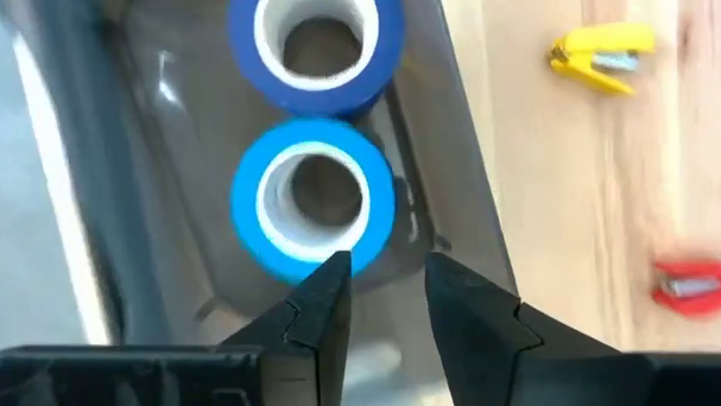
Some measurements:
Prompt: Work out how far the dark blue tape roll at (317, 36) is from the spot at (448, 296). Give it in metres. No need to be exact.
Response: 0.15

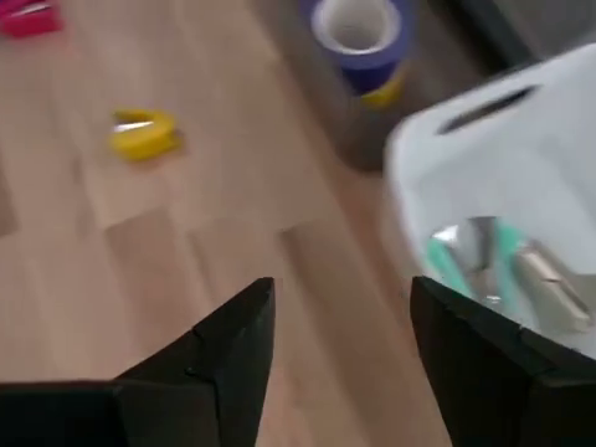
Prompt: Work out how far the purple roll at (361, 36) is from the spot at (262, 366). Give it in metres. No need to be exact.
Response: 0.19

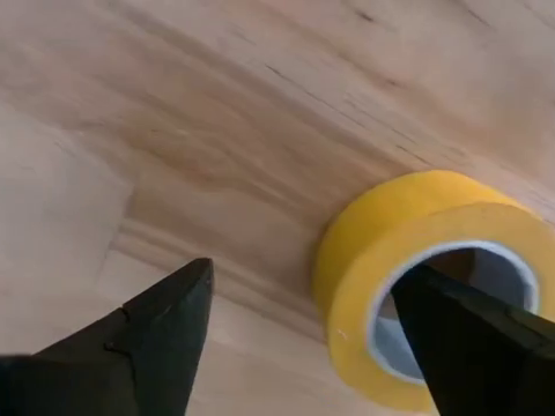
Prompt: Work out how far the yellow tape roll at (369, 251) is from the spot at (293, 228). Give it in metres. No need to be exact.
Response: 0.03

